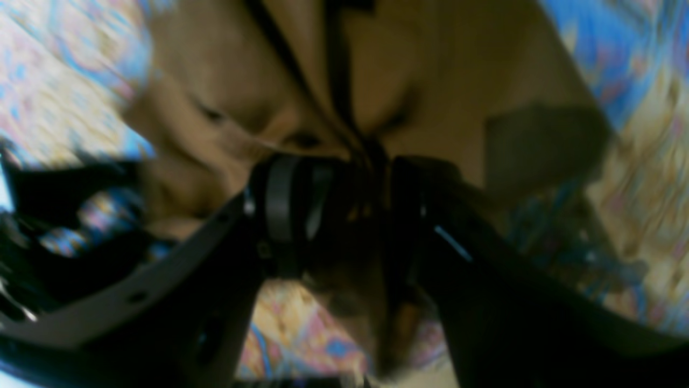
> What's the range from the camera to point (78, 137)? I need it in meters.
0.22 meters.
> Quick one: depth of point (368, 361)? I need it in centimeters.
21 centimeters.
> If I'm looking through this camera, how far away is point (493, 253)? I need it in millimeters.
68 millimeters.
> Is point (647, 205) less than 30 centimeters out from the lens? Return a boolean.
True
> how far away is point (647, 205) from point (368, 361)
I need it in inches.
7 inches.
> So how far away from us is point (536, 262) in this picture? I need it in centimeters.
17 centimeters.
